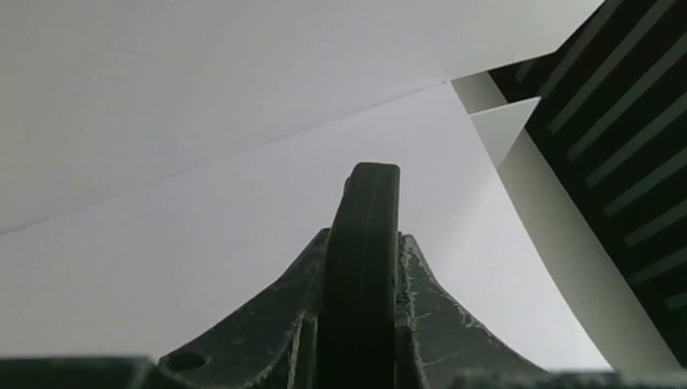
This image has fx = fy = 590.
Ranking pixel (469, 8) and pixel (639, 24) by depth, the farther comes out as pixel (639, 24).
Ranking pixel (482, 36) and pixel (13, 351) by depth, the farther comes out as pixel (482, 36).
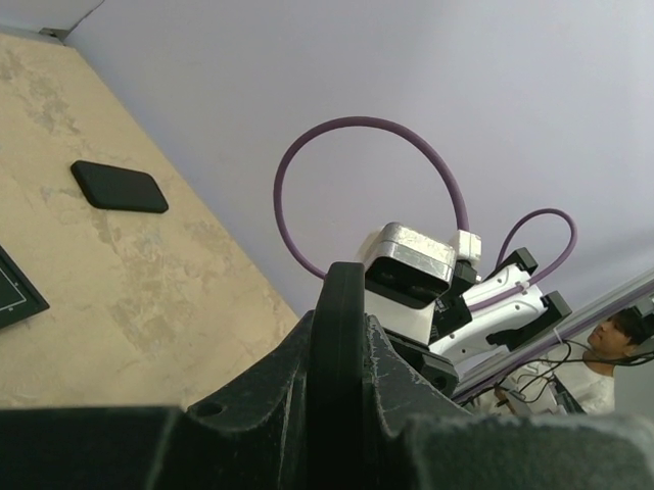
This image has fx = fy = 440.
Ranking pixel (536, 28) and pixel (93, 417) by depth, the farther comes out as pixel (536, 28).
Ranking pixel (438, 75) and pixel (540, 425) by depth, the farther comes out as pixel (438, 75).
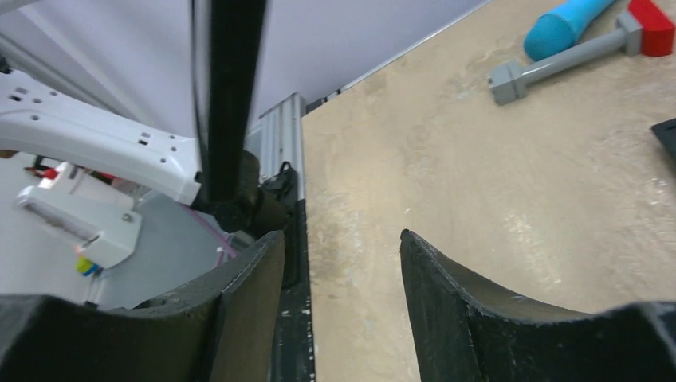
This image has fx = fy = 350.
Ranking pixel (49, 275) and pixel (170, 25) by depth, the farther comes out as pixel (49, 275).
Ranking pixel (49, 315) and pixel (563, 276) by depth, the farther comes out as pixel (563, 276).
